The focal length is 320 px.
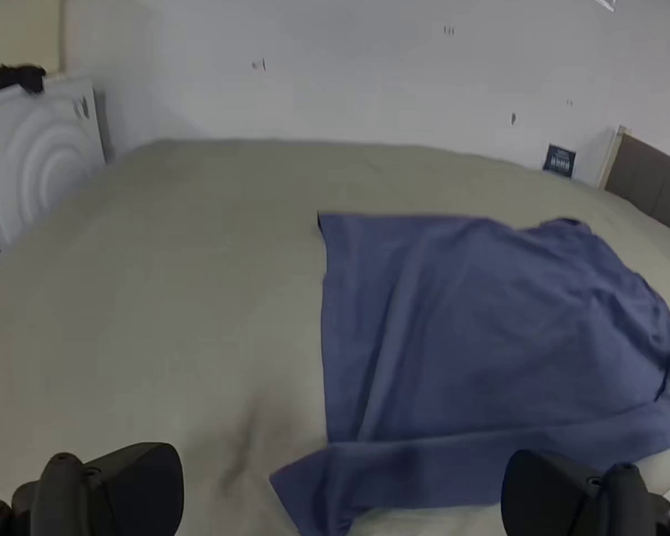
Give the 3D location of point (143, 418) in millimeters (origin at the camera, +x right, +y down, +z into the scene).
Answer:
(-160, 118, 208)

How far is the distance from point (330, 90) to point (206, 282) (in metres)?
0.93

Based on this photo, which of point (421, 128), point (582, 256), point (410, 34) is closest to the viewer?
point (582, 256)

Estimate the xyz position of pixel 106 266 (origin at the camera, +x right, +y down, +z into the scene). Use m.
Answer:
(-0.320, -0.012, 0.369)

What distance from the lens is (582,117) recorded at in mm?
1033

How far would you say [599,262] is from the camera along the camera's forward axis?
0.43 meters

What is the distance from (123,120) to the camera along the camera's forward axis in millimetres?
984

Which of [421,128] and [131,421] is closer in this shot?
[131,421]

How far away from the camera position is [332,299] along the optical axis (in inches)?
13.34

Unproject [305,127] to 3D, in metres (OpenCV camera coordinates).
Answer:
(-0.109, -0.515, 1.080)

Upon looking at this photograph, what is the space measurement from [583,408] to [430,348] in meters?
0.17

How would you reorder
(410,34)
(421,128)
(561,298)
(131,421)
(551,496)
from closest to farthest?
(551,496), (131,421), (561,298), (410,34), (421,128)

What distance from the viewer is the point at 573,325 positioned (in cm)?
31.6

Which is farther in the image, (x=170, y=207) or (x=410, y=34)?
(x=410, y=34)

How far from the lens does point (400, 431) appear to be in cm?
21.6

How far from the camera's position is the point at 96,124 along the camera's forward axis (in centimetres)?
85.7

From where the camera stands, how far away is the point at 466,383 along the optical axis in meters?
0.25

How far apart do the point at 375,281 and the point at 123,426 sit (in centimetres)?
29.9

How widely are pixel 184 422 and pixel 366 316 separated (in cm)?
20.0

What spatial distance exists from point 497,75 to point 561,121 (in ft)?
1.26

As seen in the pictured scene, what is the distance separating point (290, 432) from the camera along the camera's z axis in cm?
21.3

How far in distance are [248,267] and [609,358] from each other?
18.09 inches
